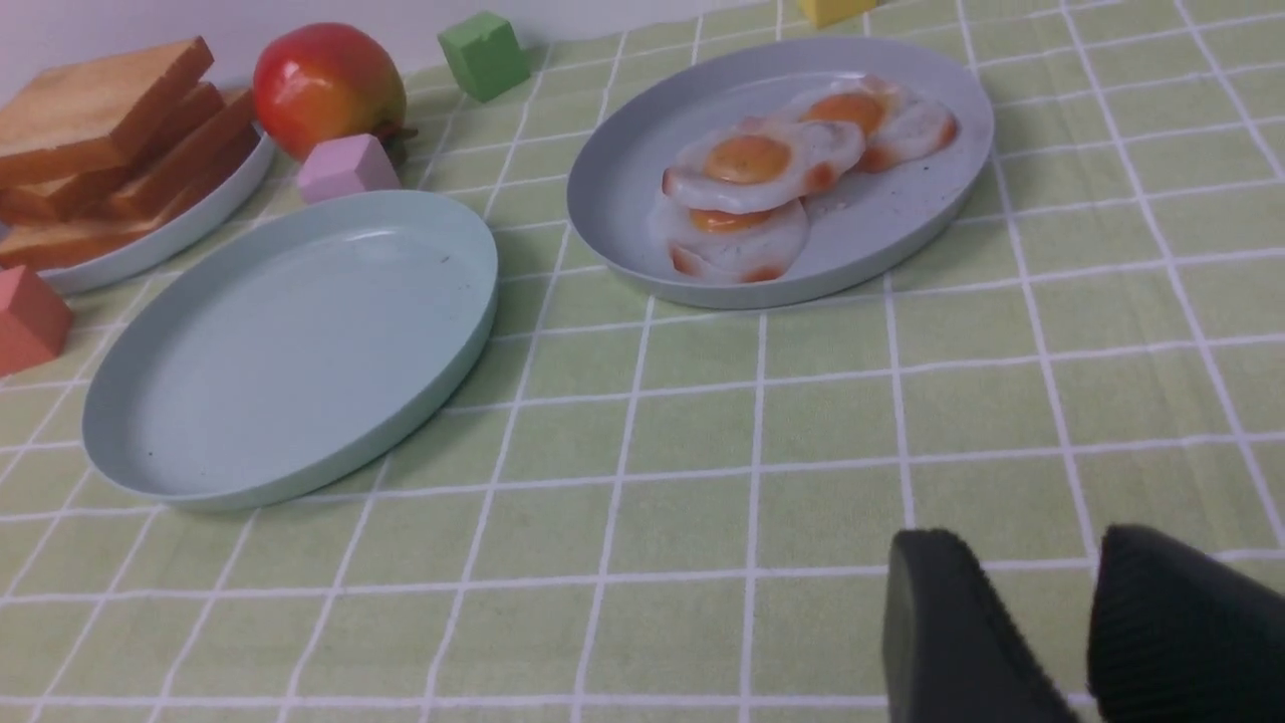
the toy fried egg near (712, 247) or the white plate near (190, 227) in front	The toy fried egg.
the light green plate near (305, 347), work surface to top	2.0 centimetres.
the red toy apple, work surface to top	7.6 centimetres.
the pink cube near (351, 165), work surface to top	3.7 centimetres.
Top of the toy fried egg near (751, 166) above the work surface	2.6 centimetres.
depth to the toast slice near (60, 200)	48.1 centimetres.
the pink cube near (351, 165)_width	4.6 centimetres.
